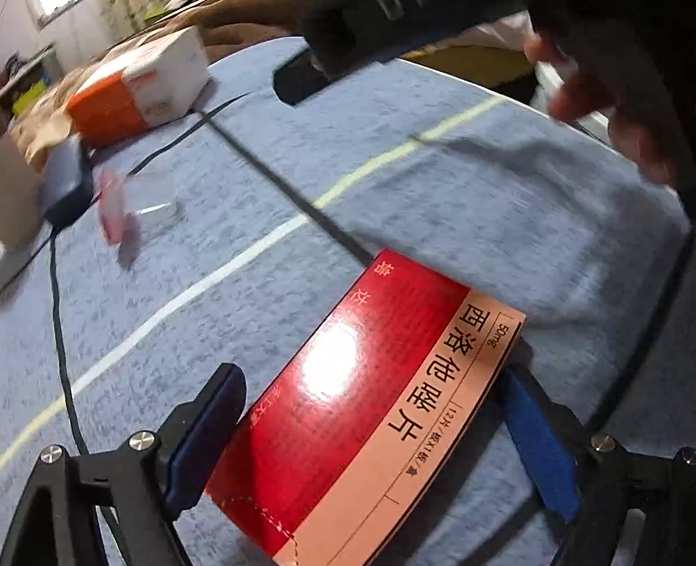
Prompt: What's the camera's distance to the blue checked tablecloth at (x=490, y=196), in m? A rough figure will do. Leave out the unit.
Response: 0.16

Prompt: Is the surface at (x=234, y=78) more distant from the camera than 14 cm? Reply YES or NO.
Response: YES

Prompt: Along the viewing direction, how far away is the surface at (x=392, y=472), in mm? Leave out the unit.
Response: 88

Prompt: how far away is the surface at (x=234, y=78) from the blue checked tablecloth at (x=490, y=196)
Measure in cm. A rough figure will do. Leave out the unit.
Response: 28

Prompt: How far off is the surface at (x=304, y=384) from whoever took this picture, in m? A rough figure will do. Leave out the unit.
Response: 0.11

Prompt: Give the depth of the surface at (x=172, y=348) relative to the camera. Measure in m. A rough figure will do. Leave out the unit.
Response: 0.14

